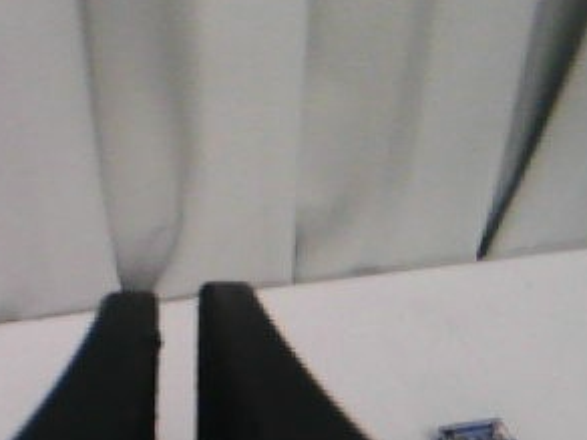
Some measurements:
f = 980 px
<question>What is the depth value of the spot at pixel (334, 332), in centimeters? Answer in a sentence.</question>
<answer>The estimated depth of the spot at pixel (334, 332) from the camera is 58.3 cm.</answer>
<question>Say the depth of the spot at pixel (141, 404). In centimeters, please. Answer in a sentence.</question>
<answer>The spot at pixel (141, 404) has a depth from the camera of 9.1 cm.</answer>
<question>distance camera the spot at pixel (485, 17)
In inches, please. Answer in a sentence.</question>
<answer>The range from the camera to the spot at pixel (485, 17) is 18.6 in.</answer>
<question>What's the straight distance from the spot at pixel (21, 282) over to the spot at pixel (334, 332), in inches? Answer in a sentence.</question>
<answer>A straight line from the spot at pixel (21, 282) to the spot at pixel (334, 332) would be 7.1 in long.</answer>
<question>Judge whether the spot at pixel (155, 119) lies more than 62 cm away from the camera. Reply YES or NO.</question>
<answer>NO</answer>
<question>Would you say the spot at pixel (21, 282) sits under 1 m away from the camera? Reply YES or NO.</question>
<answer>YES</answer>
